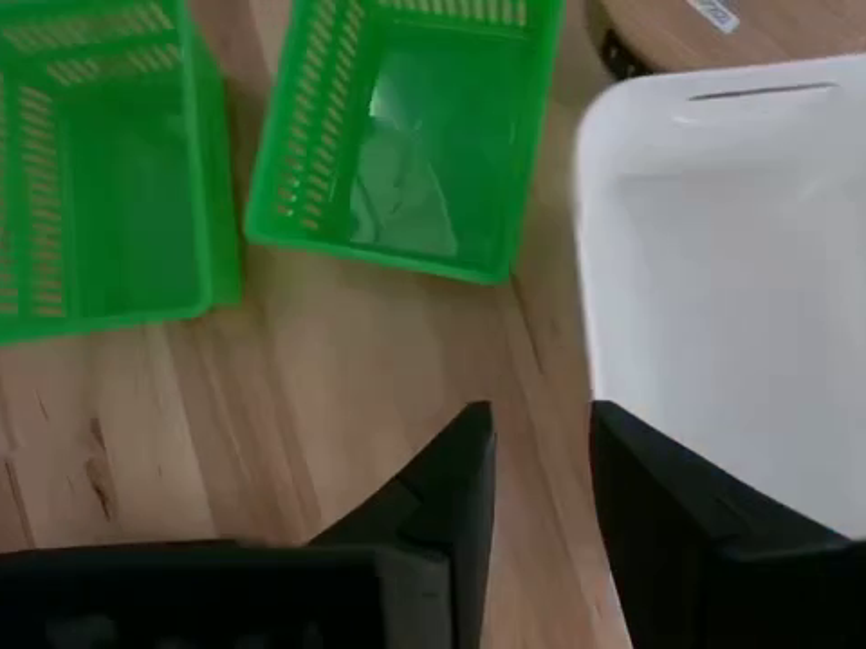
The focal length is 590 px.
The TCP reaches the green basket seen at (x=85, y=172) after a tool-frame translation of 0.223 meters left, 0.025 meters up and 0.218 meters forward.
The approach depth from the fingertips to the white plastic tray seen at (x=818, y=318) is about 0.164 meters.
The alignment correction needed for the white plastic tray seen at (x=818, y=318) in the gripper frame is 0.145 meters right and 0.037 meters down.
